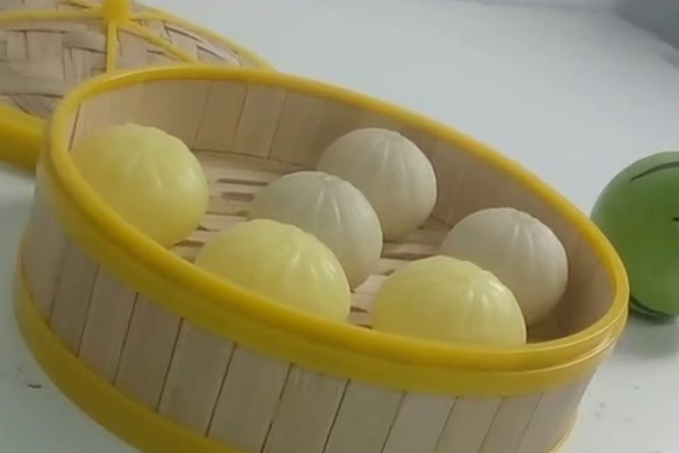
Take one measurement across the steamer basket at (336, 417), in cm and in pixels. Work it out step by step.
Physical size: about 19.7 cm
Opposite edges: (33, 205), (585, 389)
Size in the image = sqrt((585 - 33)^2 + (389 - 205)^2) = 582 px
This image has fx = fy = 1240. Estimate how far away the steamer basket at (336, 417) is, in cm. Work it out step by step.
Depth = focal length * physical size / size in the image = 1240 * 19.7 / 582 = 42.0 cm
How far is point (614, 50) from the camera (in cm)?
101.6
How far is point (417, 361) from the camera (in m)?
0.377
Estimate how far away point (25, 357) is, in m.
0.431
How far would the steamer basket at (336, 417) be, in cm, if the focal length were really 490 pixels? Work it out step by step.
Depth = focal length * physical size / size in the image = 490 * 19.7 / 582 = 16.6 cm
